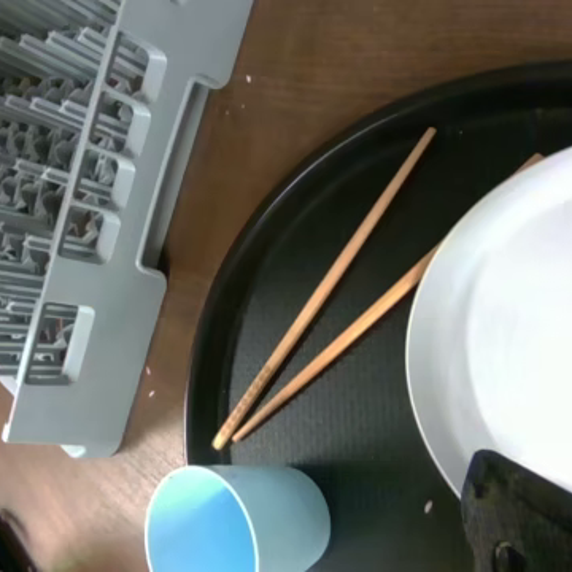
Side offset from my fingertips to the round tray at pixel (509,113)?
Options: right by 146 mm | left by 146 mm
right by 146 mm
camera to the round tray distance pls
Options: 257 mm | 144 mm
257 mm
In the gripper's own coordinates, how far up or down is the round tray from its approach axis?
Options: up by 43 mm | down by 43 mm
up by 43 mm
